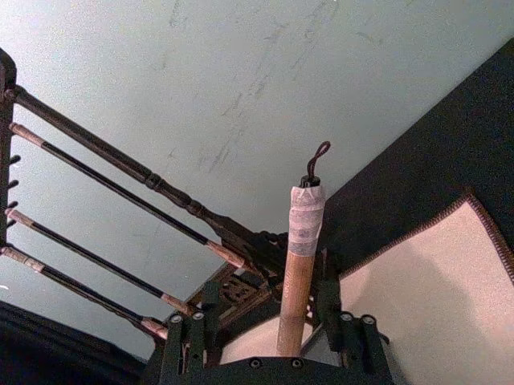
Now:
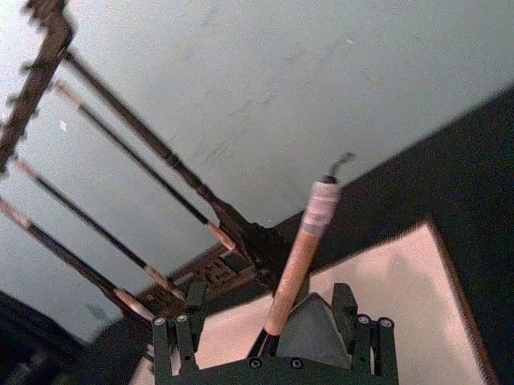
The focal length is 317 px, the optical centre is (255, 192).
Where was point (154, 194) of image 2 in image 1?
[171, 212]
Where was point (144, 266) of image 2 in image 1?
[160, 296]
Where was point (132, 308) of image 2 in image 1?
[160, 335]
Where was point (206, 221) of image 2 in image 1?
[206, 241]
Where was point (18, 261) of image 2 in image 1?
[68, 296]
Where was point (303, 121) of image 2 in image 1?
[304, 103]
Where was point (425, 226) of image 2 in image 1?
[466, 204]
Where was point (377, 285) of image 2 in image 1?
[418, 286]
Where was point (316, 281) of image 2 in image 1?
[347, 285]
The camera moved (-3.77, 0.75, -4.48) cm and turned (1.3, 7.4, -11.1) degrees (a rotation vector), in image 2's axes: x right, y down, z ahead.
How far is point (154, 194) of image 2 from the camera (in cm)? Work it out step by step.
Match in image 1: (171, 212)
Lens distortion: small
Corrected for the turn = (171, 212) rotated by (-1.3, -7.4, 11.1) degrees = (122, 199)
Shift in x = 122 - 154 = -32 px
Pixels from centre = 122 - 255 = -133 px
Depth = (focal length × move right - pixels from centre × move ahead) / shift = (317 × (-3.77) - (-133) × (-4.48)) / (-32) = (-1195.09 - 595.84) / (-32) = -1790.93 / (-32) = 56.0 cm
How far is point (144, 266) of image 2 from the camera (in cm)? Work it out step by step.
Match in image 1: (160, 296)
Lens distortion: small
Corrected for the turn = (160, 296) rotated by (-1.3, -7.4, 11.1) degrees = (92, 284)
Shift in x = 92 - 144 = -52 px
Pixels from centre = 92 - 255 = -163 px
Depth = (focal length × move right - pixels from centre × move ahead) / shift = (317 × (-3.77) - (-163) × (-4.48)) / (-52) = (-1195.09 - 730.24) / (-52) = -1925.33 / (-52) = 37.0 cm
